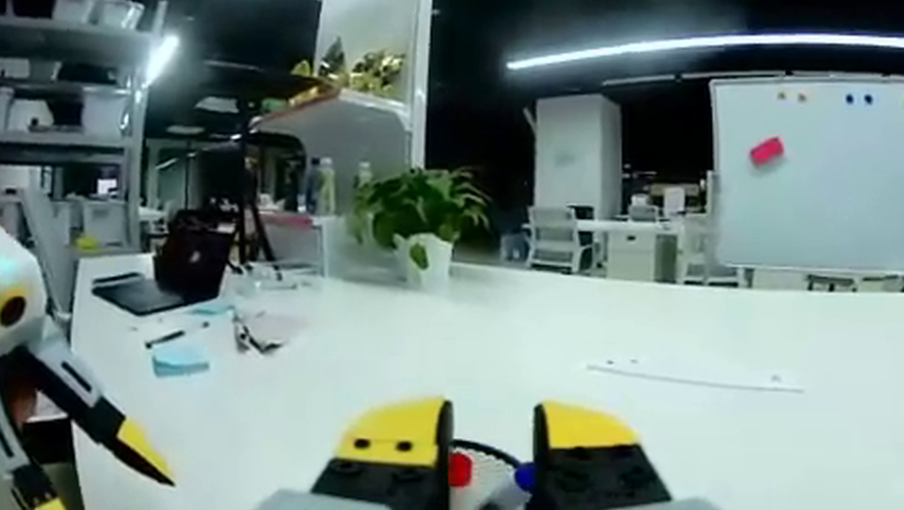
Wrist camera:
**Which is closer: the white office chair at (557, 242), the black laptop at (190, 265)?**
The black laptop.

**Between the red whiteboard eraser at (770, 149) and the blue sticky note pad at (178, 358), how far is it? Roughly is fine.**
146 centimeters.

